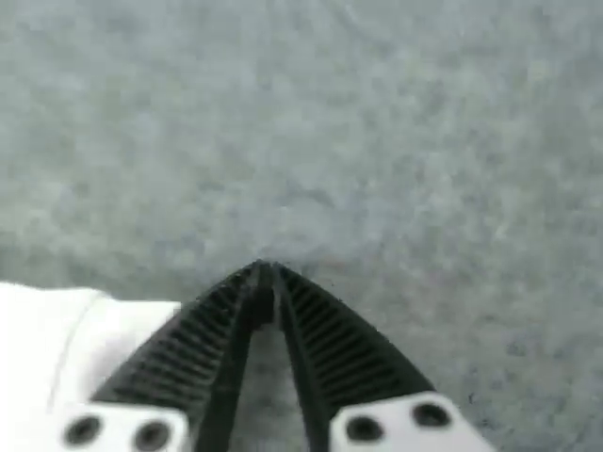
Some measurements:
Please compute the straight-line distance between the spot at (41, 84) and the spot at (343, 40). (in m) The Euclidean distance from the spot at (41, 84) to the spot at (343, 40) measures 0.081 metres.
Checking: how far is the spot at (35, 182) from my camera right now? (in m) Judging by eye, the spot at (35, 182) is 0.115 metres from the camera.
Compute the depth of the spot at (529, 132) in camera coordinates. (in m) Judging by eye, the spot at (529, 132) is 0.120 metres from the camera.
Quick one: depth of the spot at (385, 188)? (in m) The range from the camera to the spot at (385, 188) is 0.119 metres.
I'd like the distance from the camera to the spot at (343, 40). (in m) The estimated depth of the spot at (343, 40) from the camera is 0.116 metres.
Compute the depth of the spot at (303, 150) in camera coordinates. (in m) From the lens, the spot at (303, 150) is about 0.117 metres away.
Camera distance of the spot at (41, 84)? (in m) From the viewpoint of this photo, the spot at (41, 84) is 0.113 metres away.
